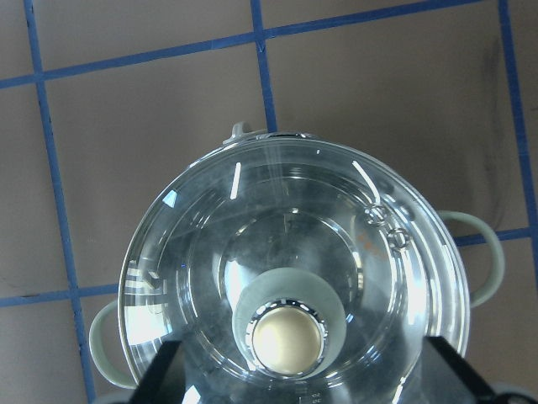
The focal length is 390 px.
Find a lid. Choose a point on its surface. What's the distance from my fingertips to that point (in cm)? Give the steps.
Where the fingertips would meet: pixel (300, 345), depth ≈ 16.0 cm
Lid: pixel (301, 306), depth ≈ 21.3 cm
Forward = object depth - fingertip depth = 21.3 - 16.0 = 5.3 cm
Right of the fingertips ≈ 0.4 cm
Down from the fingertips ≈ -0.1 cm
Distance = √(forward² + right² + down²) = √(5.3² + 0.4² + (-0.1)²) = 5.3 cm
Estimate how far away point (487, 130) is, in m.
0.386
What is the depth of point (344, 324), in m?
0.240
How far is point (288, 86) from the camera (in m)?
0.399
